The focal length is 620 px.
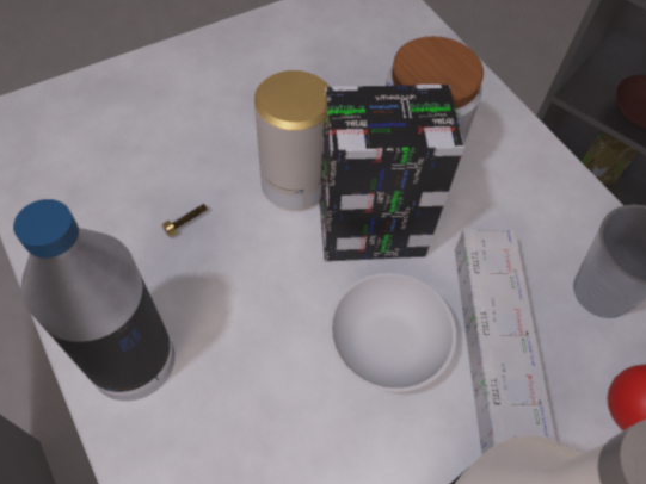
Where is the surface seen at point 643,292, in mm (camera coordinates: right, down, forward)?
(253, 40, 484)

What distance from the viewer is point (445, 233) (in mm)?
590

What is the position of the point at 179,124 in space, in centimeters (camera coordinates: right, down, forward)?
(-14.8, -12.2, 64.8)

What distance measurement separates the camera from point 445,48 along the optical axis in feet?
1.716

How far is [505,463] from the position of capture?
0.279 meters

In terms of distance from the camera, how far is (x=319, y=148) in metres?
0.527

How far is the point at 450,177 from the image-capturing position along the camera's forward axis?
47.0 cm

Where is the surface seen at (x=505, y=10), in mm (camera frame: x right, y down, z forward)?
(641, -815, 2183)

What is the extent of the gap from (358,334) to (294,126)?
0.596ft

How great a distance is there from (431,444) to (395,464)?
0.033 m

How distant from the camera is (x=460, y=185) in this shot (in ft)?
2.034

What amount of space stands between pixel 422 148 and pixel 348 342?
177 millimetres

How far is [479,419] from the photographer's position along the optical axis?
48.9cm

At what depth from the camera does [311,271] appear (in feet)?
1.848

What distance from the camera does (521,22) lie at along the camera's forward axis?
7.066 ft

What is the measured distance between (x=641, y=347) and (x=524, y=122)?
0.871 ft

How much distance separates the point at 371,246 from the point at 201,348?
0.563 ft
